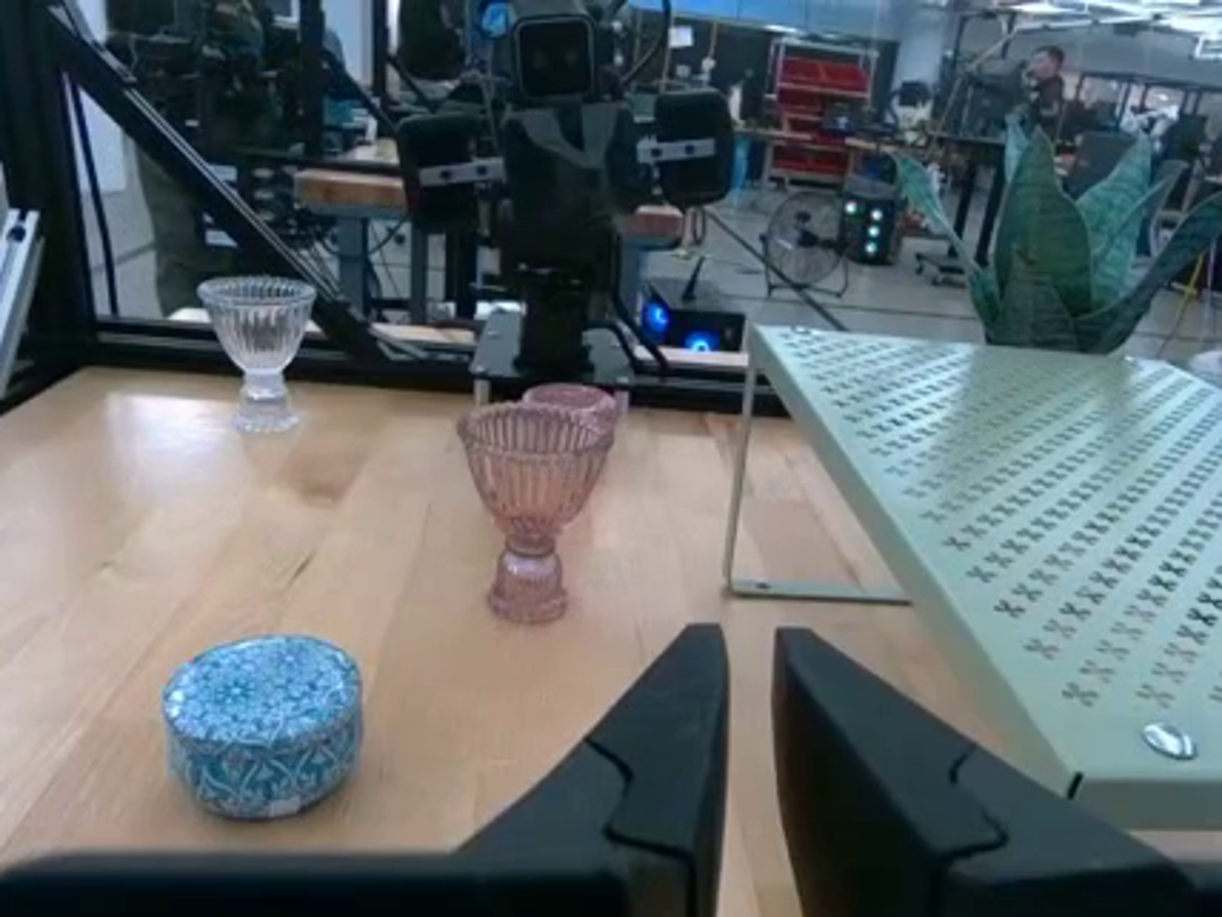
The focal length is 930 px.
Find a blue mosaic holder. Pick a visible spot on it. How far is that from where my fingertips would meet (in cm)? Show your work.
Where the fingertips would meet: pixel (761, 670), depth ≈ 10.9 cm
Blue mosaic holder: pixel (264, 698), depth ≈ 29.1 cm
Ahead = object depth - fingertip depth = 29.1 - 10.9 = 18.2 cm
Right of the fingertips ≈ -13.9 cm
Down from the fingertips ≈ 4.0 cm
Distance = √(ahead² + right² + down²) = √(18.2² + (-13.9)² + 4.0²) = 23.2 cm
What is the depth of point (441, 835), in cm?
29.9
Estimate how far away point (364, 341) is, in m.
0.691
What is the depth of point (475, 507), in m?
0.530
